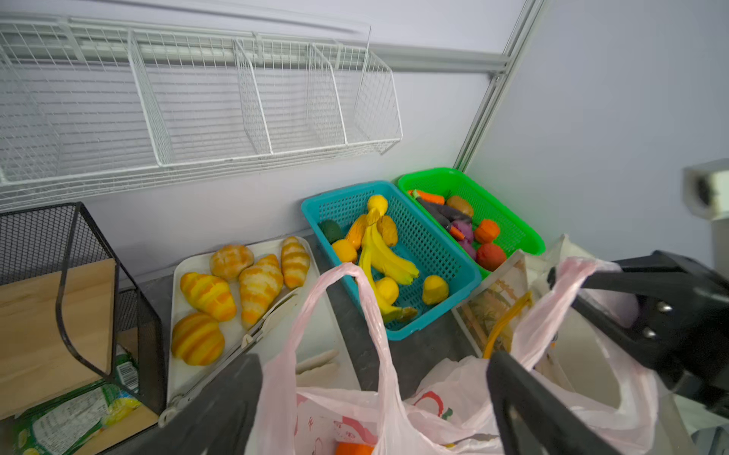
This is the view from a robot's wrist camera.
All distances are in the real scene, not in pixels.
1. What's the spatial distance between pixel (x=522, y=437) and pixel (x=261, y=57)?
18.6 in.
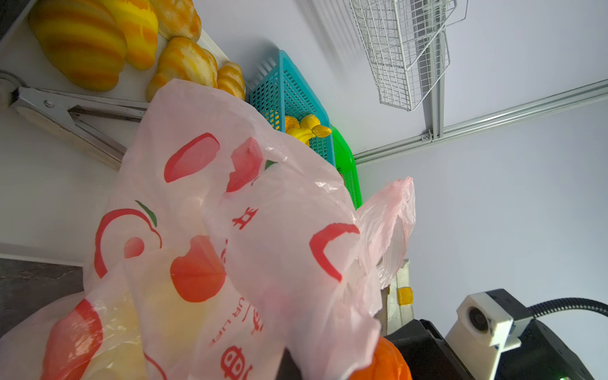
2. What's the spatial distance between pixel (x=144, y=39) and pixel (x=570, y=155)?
40.9 in.
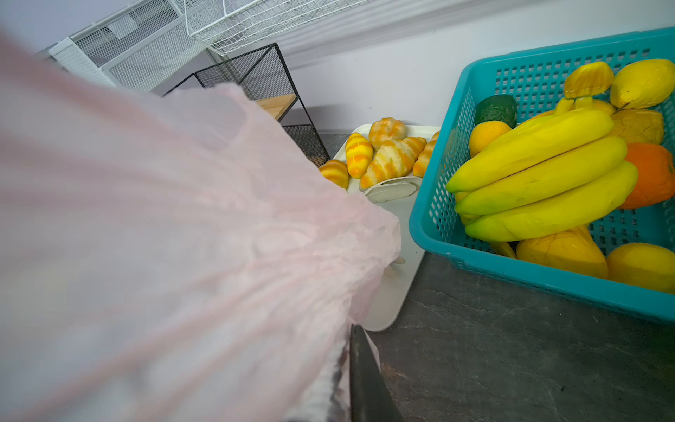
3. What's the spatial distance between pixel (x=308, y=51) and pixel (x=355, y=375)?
23.8 in.
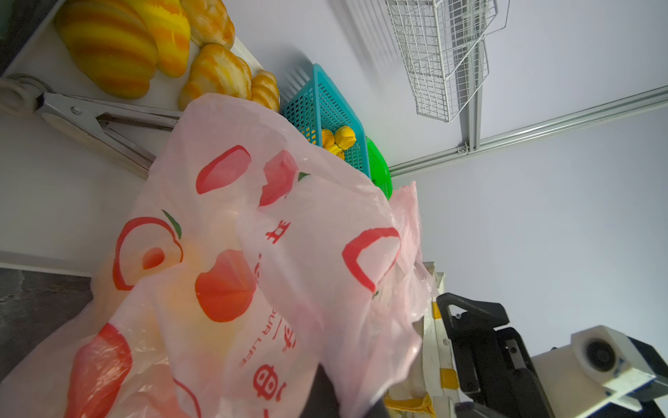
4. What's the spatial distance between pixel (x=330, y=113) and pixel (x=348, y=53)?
5.0 in.
